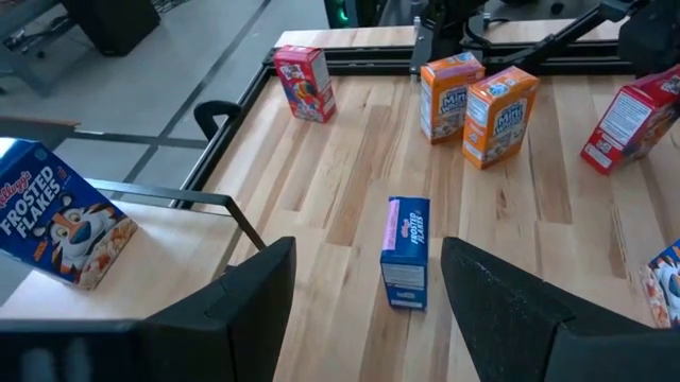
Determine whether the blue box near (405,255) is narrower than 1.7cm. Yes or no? no
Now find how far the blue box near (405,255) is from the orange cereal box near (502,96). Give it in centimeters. around 24.1cm
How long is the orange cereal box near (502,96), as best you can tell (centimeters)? around 13.3cm
